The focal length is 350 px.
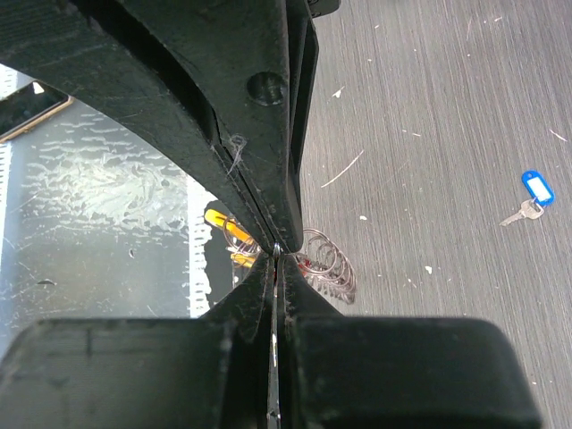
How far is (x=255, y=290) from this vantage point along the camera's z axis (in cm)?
9.9

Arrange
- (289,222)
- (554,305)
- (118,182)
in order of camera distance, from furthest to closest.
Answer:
(118,182), (554,305), (289,222)

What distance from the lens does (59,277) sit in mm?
548

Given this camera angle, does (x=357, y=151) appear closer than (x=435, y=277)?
No

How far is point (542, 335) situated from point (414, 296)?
0.493ft

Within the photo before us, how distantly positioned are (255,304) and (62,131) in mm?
653

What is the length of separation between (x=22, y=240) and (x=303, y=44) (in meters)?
0.645

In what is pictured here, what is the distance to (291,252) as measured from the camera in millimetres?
138

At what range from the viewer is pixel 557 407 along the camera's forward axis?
0.397m

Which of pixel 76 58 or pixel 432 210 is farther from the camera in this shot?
pixel 432 210

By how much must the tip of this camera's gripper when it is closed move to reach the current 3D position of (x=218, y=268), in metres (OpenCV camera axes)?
(-0.087, 0.054, 0.353)

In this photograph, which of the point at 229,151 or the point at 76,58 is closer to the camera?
the point at 76,58

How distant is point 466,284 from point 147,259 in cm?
44.1

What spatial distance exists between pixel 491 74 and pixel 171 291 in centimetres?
54.4

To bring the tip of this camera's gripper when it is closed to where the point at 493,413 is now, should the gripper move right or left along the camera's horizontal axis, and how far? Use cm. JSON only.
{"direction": "right", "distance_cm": 2.0}

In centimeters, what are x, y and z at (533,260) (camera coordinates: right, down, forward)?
(31.1, 5.2, 42.9)

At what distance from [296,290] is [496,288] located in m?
0.428

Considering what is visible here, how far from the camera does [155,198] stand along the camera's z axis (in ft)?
1.777

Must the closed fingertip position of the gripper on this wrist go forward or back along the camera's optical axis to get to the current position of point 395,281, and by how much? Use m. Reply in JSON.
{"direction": "forward", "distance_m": 0.306}

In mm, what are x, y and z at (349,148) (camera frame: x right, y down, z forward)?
(98, -99, 498)

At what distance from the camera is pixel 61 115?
60.5cm

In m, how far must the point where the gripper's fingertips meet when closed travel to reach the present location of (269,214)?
0.041

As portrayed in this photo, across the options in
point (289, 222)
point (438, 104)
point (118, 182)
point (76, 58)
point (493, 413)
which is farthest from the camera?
point (118, 182)

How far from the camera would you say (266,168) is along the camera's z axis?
3.72 inches

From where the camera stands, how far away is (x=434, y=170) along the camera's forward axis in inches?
18.52

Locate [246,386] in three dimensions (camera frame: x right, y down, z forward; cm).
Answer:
(-0.6, 2.8, 5.9)

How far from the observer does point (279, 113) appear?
7.8cm
